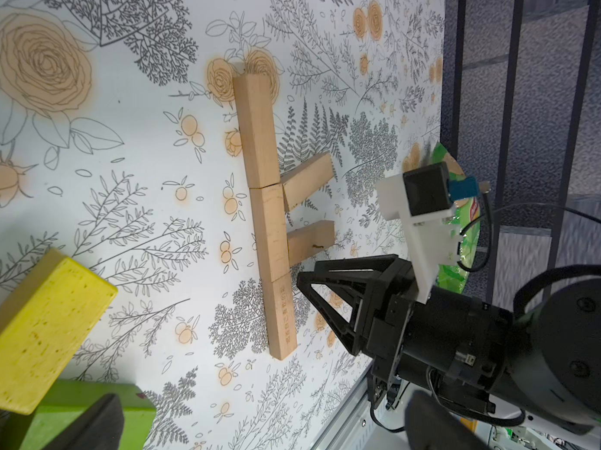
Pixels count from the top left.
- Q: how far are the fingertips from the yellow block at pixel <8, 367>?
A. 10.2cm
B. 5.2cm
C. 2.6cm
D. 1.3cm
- A
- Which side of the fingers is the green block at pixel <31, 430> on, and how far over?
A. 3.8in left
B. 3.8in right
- A
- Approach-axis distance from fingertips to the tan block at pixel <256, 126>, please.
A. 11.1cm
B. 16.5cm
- B
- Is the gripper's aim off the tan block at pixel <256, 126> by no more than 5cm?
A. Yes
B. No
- B
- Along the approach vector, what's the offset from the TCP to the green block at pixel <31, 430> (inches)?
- 0.5in.
